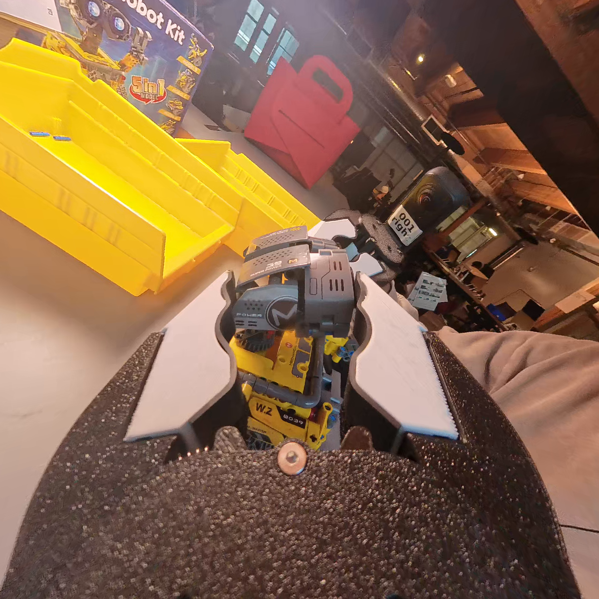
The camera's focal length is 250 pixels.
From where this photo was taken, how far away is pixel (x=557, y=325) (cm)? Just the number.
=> 432.2
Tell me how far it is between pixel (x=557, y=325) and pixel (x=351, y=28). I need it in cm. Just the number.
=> 586.3
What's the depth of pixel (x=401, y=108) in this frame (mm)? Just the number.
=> 4601
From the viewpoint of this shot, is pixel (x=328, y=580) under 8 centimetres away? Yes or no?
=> yes
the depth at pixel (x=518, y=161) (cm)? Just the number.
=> 460.1
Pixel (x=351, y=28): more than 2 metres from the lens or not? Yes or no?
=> yes
